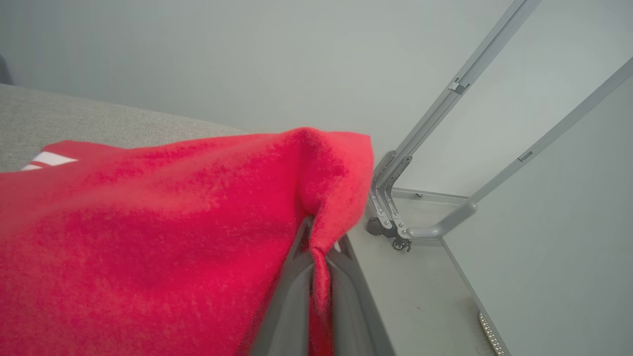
**Question:** Not the pixel distance, the real one: how far is the spot at pixel x=345, y=29 from the spot at pixel x=386, y=69?
[a] 0.05m
[b] 0.09m
[c] 0.15m
**Answer:** [c] 0.15m

**Question:** Not the pixel distance, the real one: how far is the spot at pixel x=580, y=51 from the spot at pixel x=418, y=18?
[a] 1.01m
[b] 2.00m
[c] 0.26m
[d] 0.51m
**Answer:** [d] 0.51m

**Question:** Not the pixel distance, the real one: how far is the spot at pixel x=417, y=67 from the spot at pixel x=212, y=73?
[a] 1.01m
[b] 0.50m
**Answer:** [b] 0.50m

**Question:** The spot at pixel x=417, y=67 and the spot at pixel x=212, y=73: which of them is farther from the lens?
[a] the spot at pixel x=417, y=67
[b] the spot at pixel x=212, y=73
**Answer:** [a] the spot at pixel x=417, y=67

**Question:** What's the z-distance of the spot at pixel x=580, y=51 from the camera?
[a] 1.18m
[b] 2.23m
[c] 0.62m
**Answer:** [c] 0.62m

